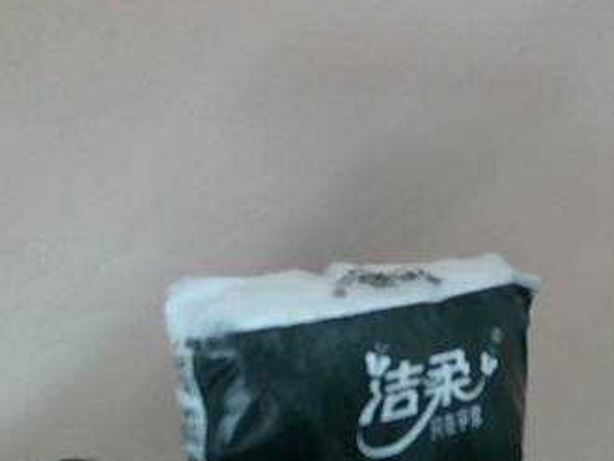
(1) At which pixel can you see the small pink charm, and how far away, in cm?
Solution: not in view
(2) Any black packet in view? (Y/N)
Solution: Y
